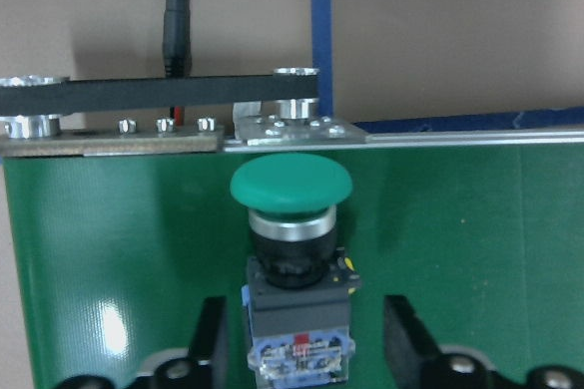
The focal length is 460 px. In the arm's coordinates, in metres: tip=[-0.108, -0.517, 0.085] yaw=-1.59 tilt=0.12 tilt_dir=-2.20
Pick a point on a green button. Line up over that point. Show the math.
Green button: pixel (292, 196)
Spot straight below the gripper: (303, 321)
Offset right in the image ≈ -0.004 m
Offset up in the image ≈ 0.046 m
Image right, in the arm's axes = (cos(yaw), sin(yaw)) = (cos(-1.59), sin(-1.59)) = (-0.019, -1.000)
Image up, in the arm's axes = (-sin(yaw), cos(yaw)) = (1.000, -0.019)
Move = offset right × image right + offset up × image up = -0.004 × (-0.019, -1.000) + 0.046 × (1.000, -0.019) = (0.046, 0.003) m
Target = tip + move = (-0.108, -0.517) + (0.046, 0.003) = (-0.062, -0.514) m
Distance to move = √(0.046² + 0.003²) = 0.046 m
Lined up to begin with (within 0.02 m)? 0.046 ≥ 0.02, so no
